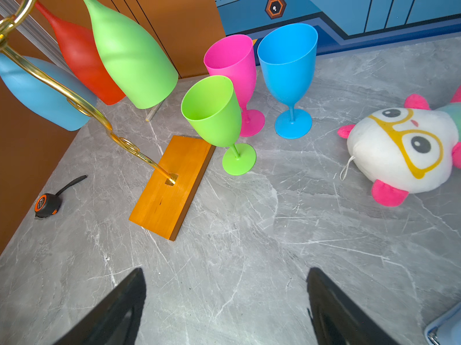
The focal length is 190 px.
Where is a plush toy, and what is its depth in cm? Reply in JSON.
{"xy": [406, 144], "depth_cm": 24.3}
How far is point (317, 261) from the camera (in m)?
0.285
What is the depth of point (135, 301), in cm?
8.5
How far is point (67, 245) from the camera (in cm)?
46.8
